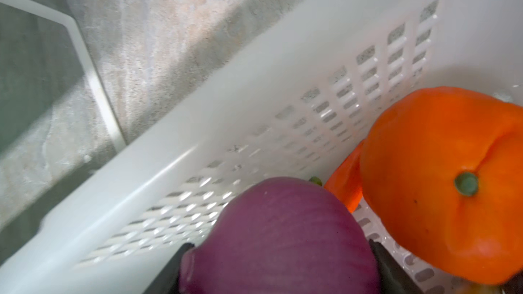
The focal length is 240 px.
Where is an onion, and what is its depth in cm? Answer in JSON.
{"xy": [281, 274], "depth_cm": 6.6}
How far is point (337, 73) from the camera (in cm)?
7.6
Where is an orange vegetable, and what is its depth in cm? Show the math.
Position in the image: (469, 176)
Edges: (433, 265), (499, 100)
Size in pixels = sqrt((499 - 433)**2 + (265 - 100)**2) = 178 px
True size ~ 5.9 cm
Distance = focal length * true size / size in pixels = 240 * 5.9 / 178 = 8.0 cm
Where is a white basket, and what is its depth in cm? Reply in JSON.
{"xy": [486, 3], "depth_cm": 7.4}
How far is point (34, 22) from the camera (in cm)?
25.5
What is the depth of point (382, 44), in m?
0.07
